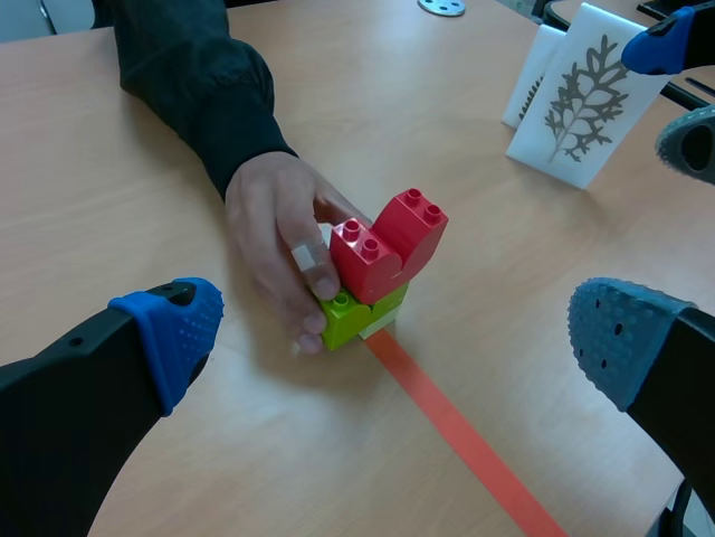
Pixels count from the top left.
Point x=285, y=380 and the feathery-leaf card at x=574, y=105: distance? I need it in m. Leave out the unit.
0.346

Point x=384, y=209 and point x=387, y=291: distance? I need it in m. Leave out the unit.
0.050

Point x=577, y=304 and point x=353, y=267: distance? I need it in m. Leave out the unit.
0.145

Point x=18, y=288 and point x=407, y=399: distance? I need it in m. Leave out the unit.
0.268

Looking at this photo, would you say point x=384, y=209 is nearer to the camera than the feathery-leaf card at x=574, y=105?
yep

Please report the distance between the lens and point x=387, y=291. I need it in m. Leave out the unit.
0.261

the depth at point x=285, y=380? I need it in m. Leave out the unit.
0.278

